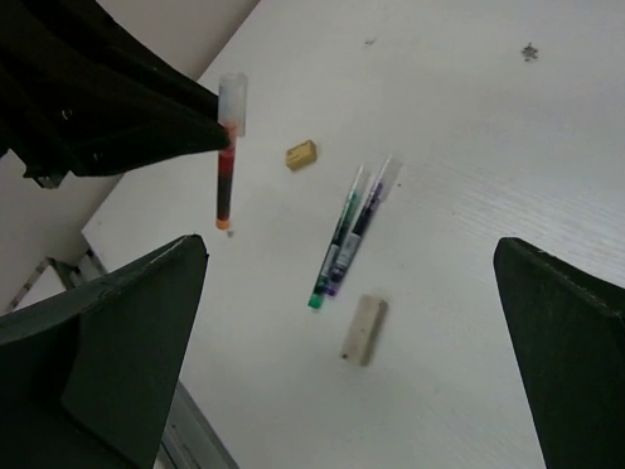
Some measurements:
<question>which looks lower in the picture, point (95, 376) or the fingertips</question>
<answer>Point (95, 376).</answer>
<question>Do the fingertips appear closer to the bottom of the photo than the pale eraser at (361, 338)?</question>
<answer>No.</answer>
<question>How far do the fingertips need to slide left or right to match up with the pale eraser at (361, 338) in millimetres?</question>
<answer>Right by 10 millimetres.</answer>
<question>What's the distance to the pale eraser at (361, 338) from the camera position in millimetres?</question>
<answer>386 millimetres.</answer>
